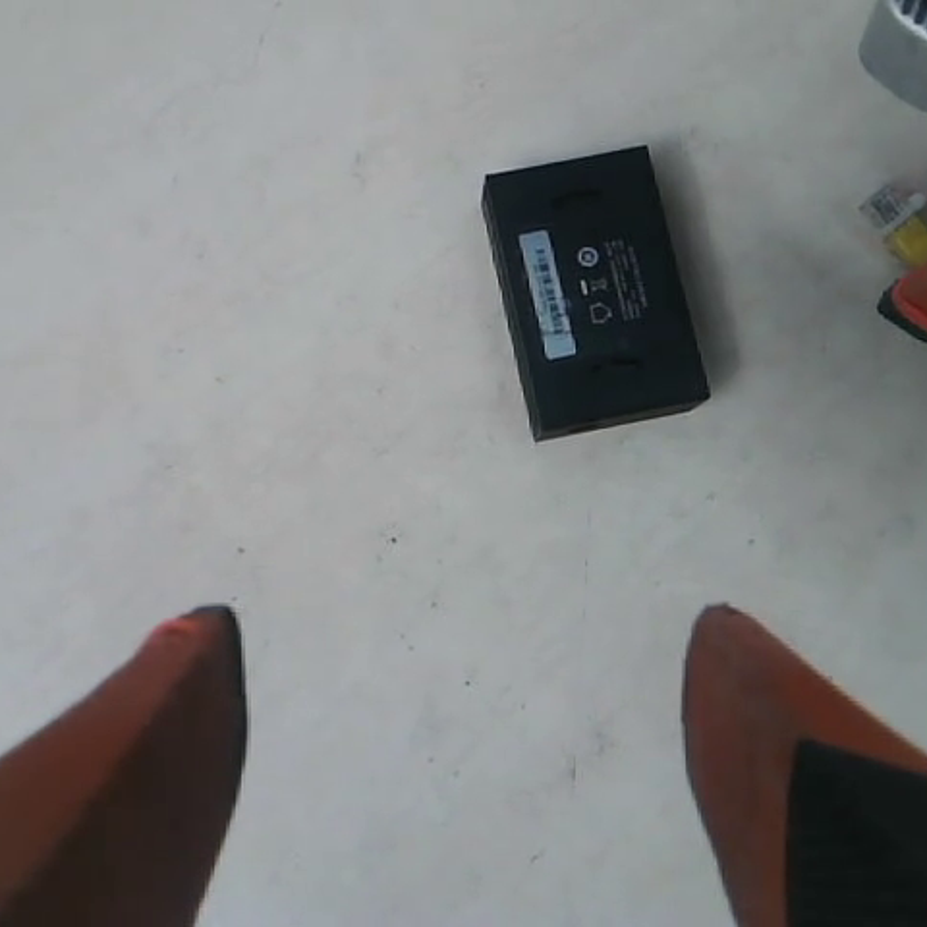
**Question:** Before I pick it up, is the black network box wider than 7cm? Return JSON.
**Answer:** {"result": false}

**Question:** what depth is the black network box at
Answer in cm. Round it. Return JSON.
**Answer:** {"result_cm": 29}

**Question:** In the real world, how long is the black network box (cm)? Round it. Return JSON.
**Answer:** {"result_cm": 8}

